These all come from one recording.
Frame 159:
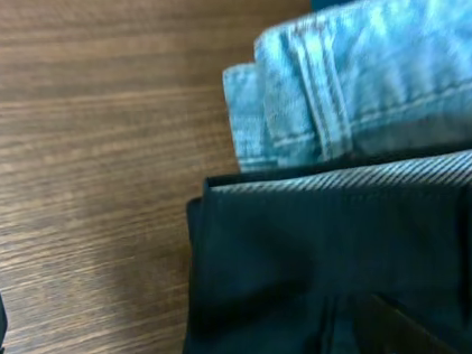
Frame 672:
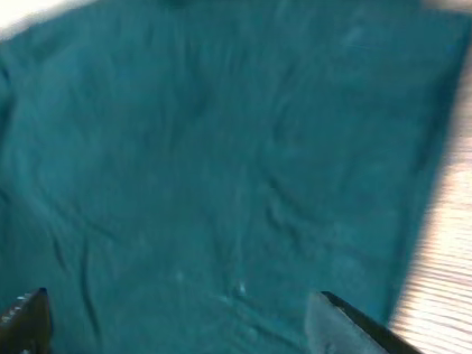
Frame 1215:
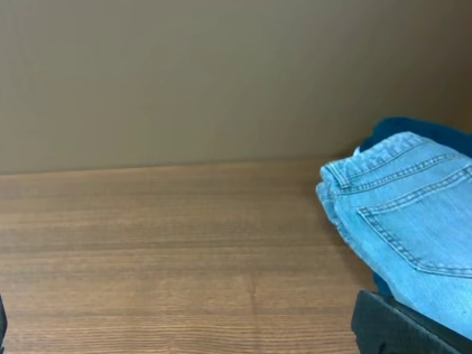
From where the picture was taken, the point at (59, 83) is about 0.519 m away.
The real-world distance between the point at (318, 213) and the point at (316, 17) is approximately 0.277 m.
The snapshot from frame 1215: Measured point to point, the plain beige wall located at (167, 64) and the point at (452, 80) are 0.448 m apart.
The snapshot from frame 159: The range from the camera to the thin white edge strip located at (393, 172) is 0.130 m.
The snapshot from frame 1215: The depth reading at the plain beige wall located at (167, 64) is 0.531 m.
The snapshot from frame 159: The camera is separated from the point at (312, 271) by 0.138 m.
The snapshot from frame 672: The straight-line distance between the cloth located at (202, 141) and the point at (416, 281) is 0.126 m.
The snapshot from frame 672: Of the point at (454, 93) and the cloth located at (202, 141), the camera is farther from the cloth located at (202, 141).
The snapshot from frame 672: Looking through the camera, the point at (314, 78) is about 0.186 m away.
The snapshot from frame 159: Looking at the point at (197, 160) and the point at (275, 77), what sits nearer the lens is the point at (275, 77).
